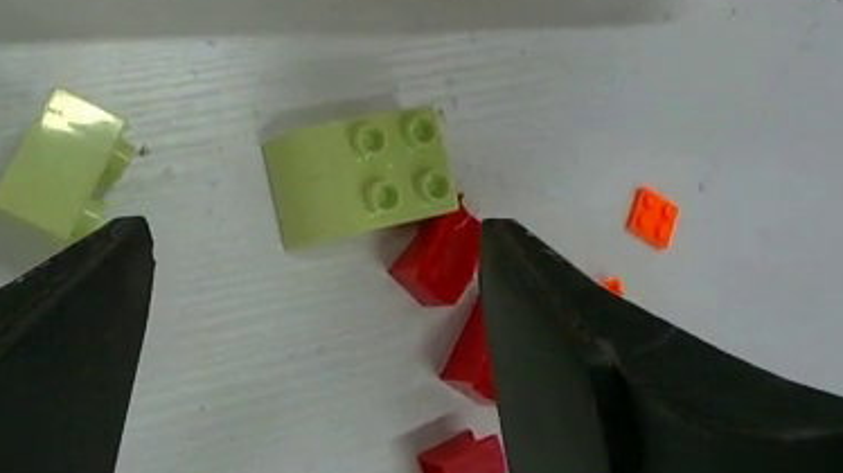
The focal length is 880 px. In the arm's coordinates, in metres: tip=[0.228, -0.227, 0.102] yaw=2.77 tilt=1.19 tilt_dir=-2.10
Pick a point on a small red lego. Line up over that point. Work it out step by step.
Small red lego: pixel (463, 471)
Spot straight below the gripper: (206, 294)
Error right in the image ≈ 0.071 m
Error up in the image ≈ -0.047 m
Image right, in the arm's axes = (cos(yaw), sin(yaw)) = (cos(2.77), sin(2.77)) = (-0.932, 0.363)
Image up, in the arm's axes = (-sin(yaw), cos(yaw)) = (-0.363, -0.932)
Move = error right * image right + error up * image up = 0.071 * (-0.932, 0.363) + (-0.047) * (-0.363, -0.932) = (-0.049, 0.070) m
Target = tip + move = (0.228, -0.227) + (-0.049, 0.070) = (0.179, -0.157) m
Distance to move = sqrt((-0.049)^2 + 0.070^2) = 0.085 m
Lined up to begin with (within 0.02 m)? 0.085 >= 0.02, so no
